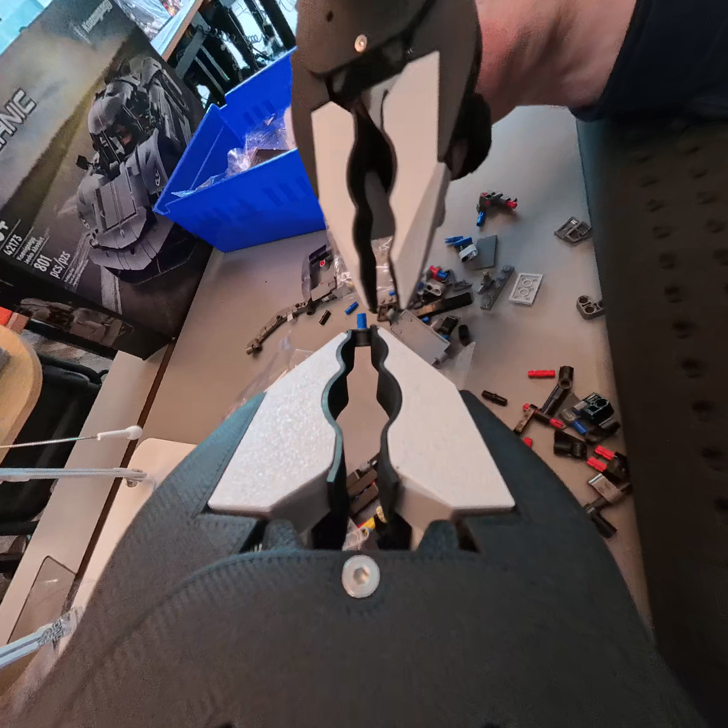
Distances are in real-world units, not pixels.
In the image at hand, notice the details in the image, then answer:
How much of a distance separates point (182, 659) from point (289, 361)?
0.292 meters

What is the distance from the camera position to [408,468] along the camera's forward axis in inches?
2.79

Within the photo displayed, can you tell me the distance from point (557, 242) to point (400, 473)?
9.70 inches

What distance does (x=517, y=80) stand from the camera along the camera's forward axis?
6.87 inches

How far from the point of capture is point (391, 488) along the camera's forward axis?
2.78 inches

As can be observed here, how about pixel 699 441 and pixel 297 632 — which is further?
pixel 699 441

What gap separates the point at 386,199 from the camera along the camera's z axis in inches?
7.19

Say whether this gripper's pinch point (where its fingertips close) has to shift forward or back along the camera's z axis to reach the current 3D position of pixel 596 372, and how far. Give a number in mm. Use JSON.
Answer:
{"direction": "forward", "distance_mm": 39}

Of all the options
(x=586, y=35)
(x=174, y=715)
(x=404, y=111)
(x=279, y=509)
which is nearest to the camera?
(x=174, y=715)

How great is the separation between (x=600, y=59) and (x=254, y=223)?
1.155ft

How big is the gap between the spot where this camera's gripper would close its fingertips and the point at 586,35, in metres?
0.210

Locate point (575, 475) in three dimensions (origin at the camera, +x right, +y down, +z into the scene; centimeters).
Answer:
(12.2, 6.5, 17.7)

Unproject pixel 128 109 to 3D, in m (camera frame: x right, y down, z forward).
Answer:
(-0.315, -0.340, 0.408)

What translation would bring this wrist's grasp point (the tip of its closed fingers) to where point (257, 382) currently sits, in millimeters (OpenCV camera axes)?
(-118, 35, 185)

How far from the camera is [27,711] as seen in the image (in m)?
0.040

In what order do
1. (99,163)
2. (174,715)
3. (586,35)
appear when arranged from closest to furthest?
(174,715) → (586,35) → (99,163)

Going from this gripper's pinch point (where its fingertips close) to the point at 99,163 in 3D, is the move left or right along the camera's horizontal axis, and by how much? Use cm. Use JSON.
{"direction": "left", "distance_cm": 32.9}

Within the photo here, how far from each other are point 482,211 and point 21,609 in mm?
703

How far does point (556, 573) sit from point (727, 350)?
0.180 meters

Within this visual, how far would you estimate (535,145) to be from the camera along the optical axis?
0.278 metres

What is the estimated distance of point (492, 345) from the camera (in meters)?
0.229

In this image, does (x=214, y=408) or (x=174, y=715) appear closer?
(x=174, y=715)

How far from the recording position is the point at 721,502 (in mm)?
132

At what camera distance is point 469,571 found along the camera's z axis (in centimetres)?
5.0

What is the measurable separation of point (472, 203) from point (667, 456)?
0.245m

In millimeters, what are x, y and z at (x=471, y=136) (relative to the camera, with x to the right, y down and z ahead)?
(54, -113, 152)

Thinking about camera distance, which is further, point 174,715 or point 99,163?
point 99,163
